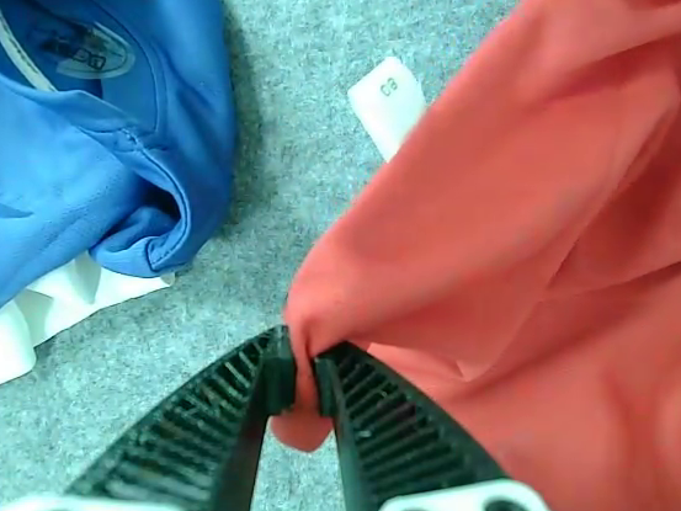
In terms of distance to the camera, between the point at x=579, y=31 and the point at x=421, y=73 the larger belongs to the point at x=421, y=73.
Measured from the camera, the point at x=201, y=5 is 210mm away.
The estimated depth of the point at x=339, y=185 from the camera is 213mm.
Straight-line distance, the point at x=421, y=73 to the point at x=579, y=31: 77mm.
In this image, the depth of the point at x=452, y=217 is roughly 140mm.
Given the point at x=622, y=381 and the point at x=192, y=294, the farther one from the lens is the point at x=192, y=294.
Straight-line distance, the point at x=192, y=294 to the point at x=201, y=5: 112mm.
